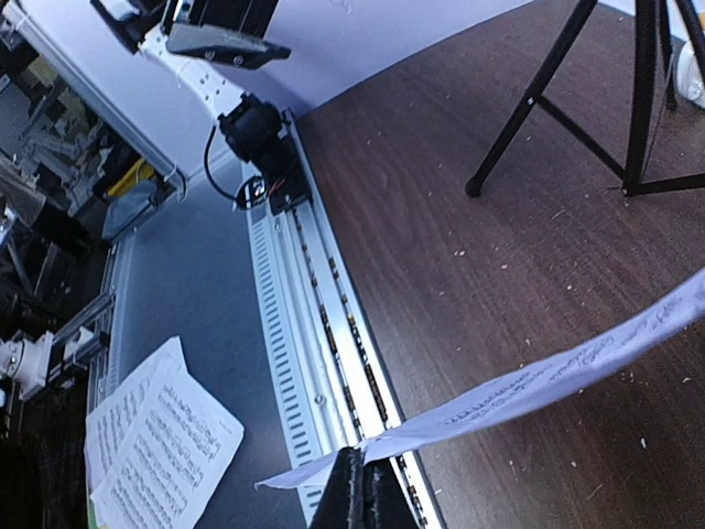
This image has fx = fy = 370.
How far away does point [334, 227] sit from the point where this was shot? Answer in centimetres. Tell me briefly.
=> About 50.4 centimetres.
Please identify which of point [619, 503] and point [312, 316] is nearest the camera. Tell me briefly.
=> Point [619, 503], it seems.
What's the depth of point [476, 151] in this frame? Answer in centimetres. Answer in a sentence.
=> That's 46.5 centimetres.
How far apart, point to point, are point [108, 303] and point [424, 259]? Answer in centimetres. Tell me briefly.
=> Just about 67.7 centimetres.
